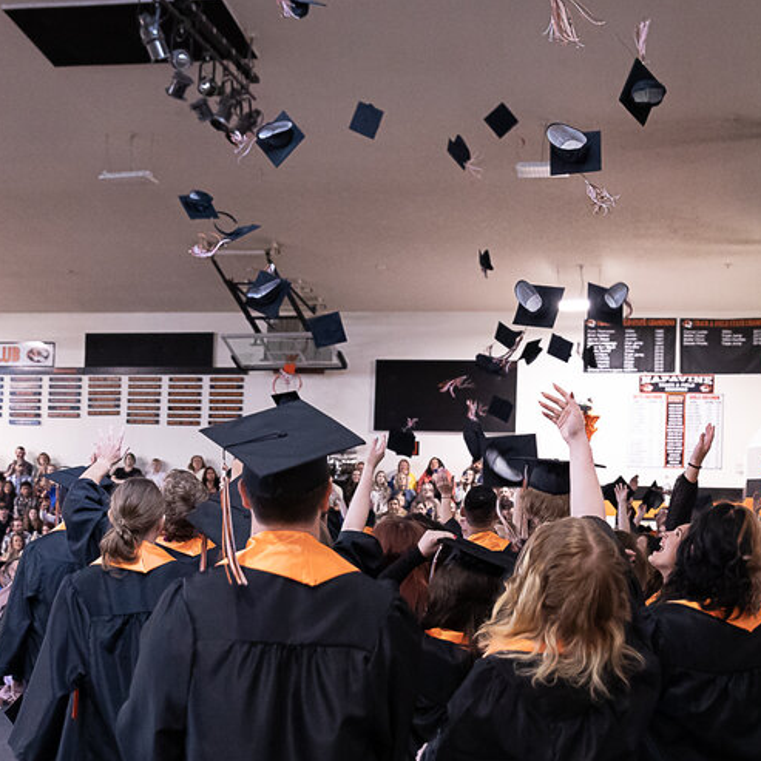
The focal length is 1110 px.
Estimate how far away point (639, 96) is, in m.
5.383
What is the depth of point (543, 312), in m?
6.807
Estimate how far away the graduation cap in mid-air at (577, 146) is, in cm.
607.8
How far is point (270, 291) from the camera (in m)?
6.883
